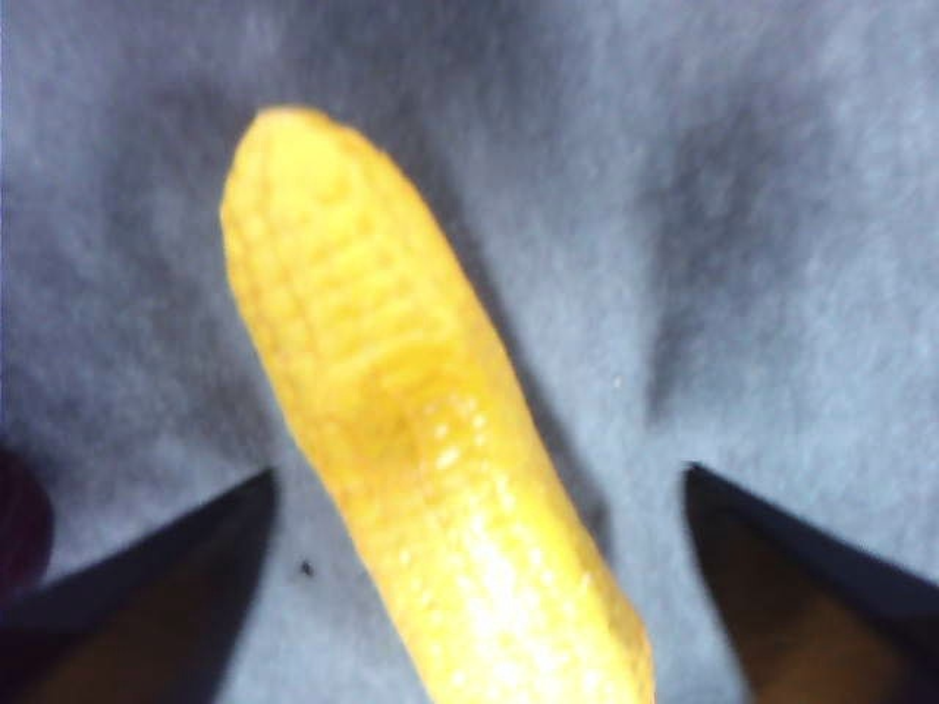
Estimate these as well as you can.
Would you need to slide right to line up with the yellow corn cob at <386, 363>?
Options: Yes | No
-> No
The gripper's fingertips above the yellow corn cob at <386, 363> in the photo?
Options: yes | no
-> no
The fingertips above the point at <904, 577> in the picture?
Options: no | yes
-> yes
